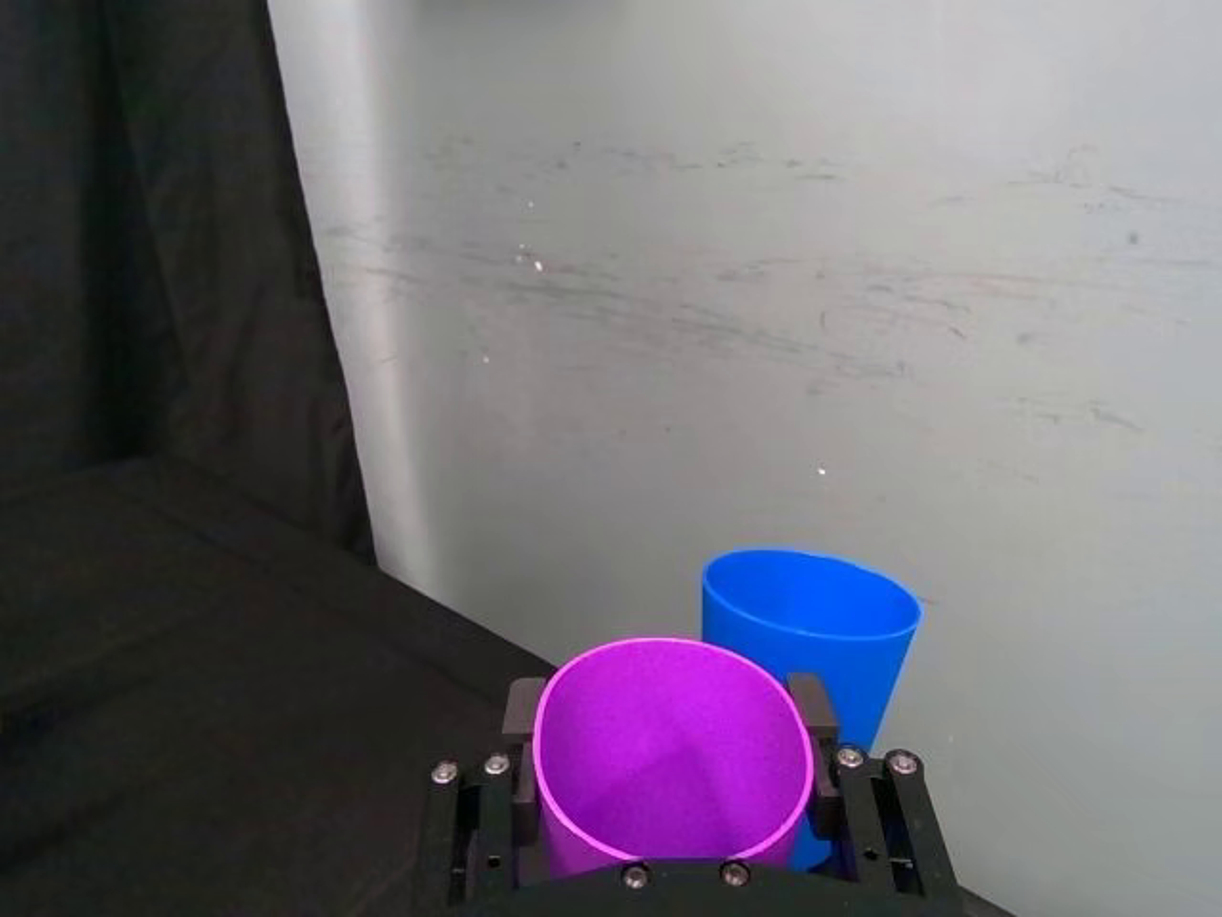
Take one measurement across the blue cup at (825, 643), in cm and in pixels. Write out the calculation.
True size ~ 5.9 cm
Endpoints: (704, 597), (898, 671)
Size in the image = sqrt((898 - 704)**2 + (671 - 597)**2) = 208 px
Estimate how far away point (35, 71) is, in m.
0.629
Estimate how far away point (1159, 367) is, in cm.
47.4
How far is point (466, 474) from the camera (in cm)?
94.9
